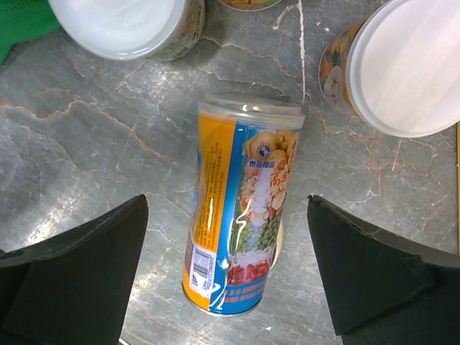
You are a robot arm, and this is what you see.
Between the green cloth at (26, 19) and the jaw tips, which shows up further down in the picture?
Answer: The jaw tips are further down in the picture.
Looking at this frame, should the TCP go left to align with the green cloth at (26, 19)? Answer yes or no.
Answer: yes
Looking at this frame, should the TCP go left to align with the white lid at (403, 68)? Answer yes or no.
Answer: no
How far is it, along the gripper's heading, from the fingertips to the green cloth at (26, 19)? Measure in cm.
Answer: It's 10.1 cm.
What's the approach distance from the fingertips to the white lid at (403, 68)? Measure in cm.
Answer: 3.5 cm from the fingertips.
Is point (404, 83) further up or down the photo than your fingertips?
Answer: Point (404, 83) is further up in the photo.
